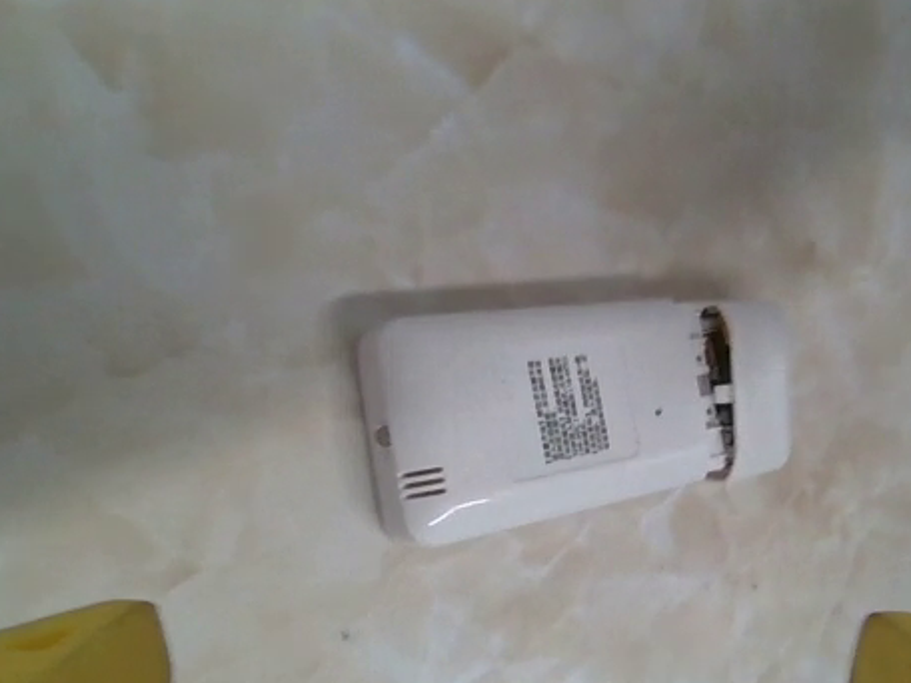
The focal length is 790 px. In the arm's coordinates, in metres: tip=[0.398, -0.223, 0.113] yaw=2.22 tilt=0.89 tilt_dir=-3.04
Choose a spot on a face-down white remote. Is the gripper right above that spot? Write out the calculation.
Face-down white remote: at (568, 414)
Going straight down, the gripper lands at: (277, 613)
Gap right in the image ≈ 0.063 m
Gap up in the image ≈ 0.047 m
Image right, in the arm's axes = (cos(yaw), sin(yaw)) = (cos(2.22), sin(2.22)) = (-0.605, 0.797)
Image up, in the arm's axes = (-sin(yaw), cos(yaw)) = (-0.797, -0.605)
Move = gap right * image right + gap up * image up = 0.063 * (-0.605, 0.797) + 0.047 * (-0.797, -0.605) = (-0.076, 0.022) m
Goal = tip + move = (0.398, -0.223) + (-0.076, 0.022) = (0.322, -0.201) m
Length of the move = sqrt((-0.076)^2 + 0.022^2) = 0.079 m
Lined up (within 0.02 m)? 0.079 >= 0.02, so no
